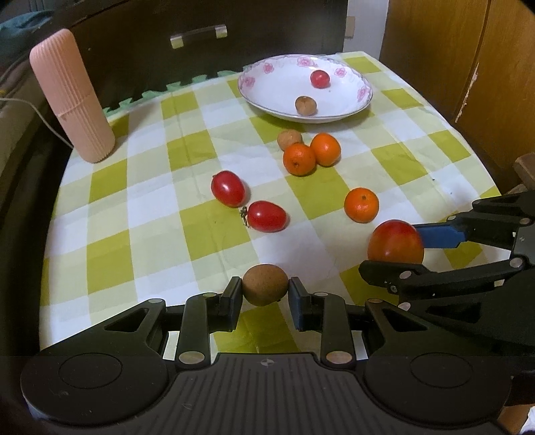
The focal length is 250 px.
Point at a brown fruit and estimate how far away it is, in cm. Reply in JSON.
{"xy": [265, 284], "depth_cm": 14.4}
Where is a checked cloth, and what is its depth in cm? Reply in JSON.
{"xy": [201, 161], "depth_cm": 27.2}
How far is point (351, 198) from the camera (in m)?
0.218
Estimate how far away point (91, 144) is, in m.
0.252
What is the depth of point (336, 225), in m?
0.227
